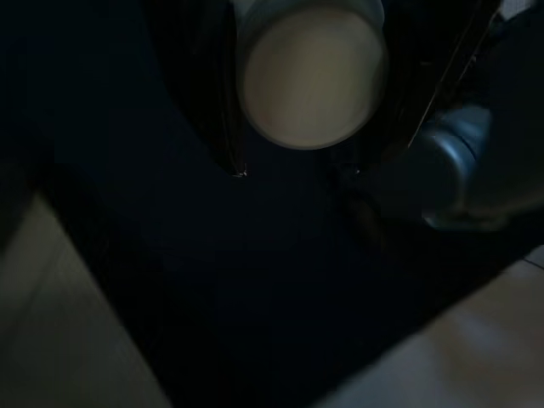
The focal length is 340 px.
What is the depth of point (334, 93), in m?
0.078
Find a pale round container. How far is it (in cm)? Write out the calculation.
Position in the image: (312, 55)
Opposite edges: (237, 74), (385, 74)
Span in pixels = 385 - 237 = 148 px
Real span ≈ 3.3 cm
Depth = focal length × real span / span in pixels = 340 × 3.3 / 148 = 7.6 cm
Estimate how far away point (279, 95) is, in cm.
7.7
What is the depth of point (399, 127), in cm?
8.2
